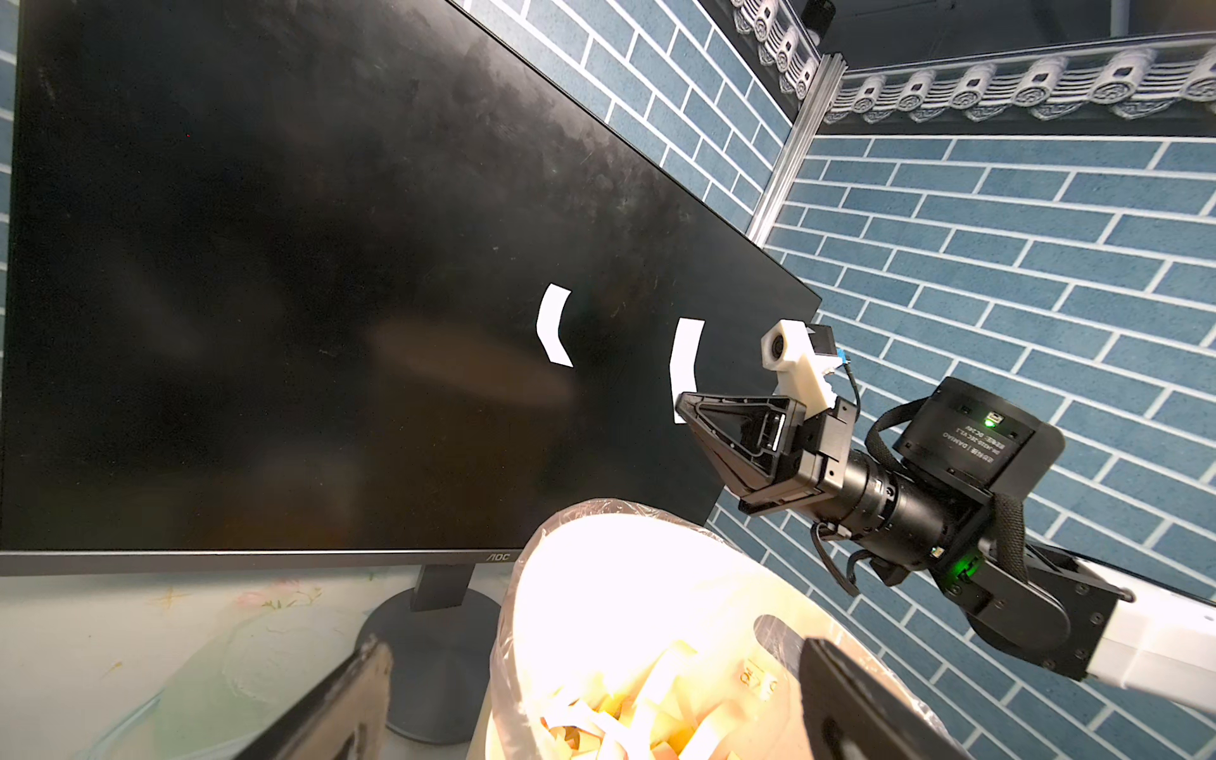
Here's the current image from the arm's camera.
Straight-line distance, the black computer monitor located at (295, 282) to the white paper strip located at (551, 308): 16 cm.
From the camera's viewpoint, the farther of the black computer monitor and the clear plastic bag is the clear plastic bag.
